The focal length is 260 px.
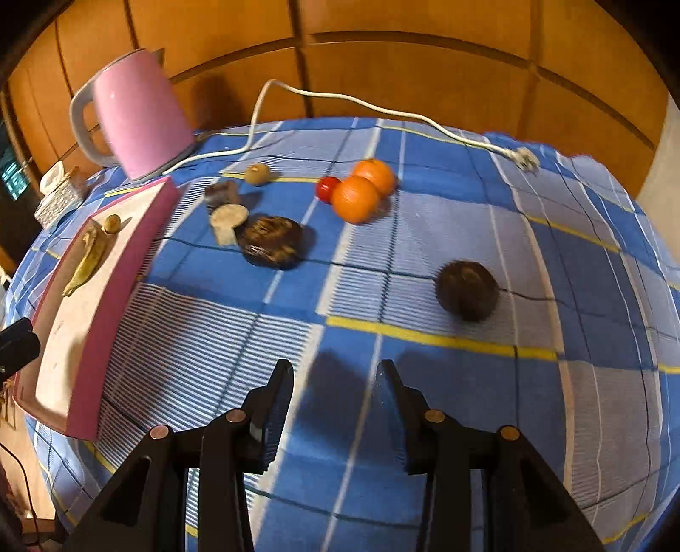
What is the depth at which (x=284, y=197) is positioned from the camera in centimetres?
24.0

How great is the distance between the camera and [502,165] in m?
0.264

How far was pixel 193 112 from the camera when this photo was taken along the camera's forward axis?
39.5 cm

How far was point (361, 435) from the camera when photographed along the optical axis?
11.9cm

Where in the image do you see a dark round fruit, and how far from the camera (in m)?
(466, 291), 0.142 m

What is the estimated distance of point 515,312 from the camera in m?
0.151

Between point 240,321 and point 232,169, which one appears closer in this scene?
point 240,321

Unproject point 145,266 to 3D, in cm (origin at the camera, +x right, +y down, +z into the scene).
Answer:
(-17.9, -2.8, 20.1)

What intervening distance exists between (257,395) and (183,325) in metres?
0.111

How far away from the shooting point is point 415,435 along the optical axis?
2.86 inches

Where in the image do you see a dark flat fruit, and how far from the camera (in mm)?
[270,242], 174 mm

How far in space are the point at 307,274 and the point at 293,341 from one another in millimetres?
52

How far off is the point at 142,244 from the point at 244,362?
17.0 centimetres

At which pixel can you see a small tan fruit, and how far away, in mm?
(257, 174), 244 mm

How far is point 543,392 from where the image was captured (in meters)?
0.116

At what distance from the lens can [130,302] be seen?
0.177 m

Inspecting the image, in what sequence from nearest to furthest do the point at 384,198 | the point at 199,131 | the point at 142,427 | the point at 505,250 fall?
the point at 142,427, the point at 505,250, the point at 384,198, the point at 199,131

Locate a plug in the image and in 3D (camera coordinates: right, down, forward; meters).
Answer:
[527, 159], at (0.263, -0.187, 0.247)

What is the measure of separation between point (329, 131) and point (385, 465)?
0.393 m

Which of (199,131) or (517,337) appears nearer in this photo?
(517,337)

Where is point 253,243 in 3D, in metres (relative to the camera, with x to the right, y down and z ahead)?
(-0.057, -0.037, 0.175)

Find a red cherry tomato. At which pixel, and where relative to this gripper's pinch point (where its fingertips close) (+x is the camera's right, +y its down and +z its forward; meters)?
(326, 189), offset (-0.008, -0.131, 0.088)
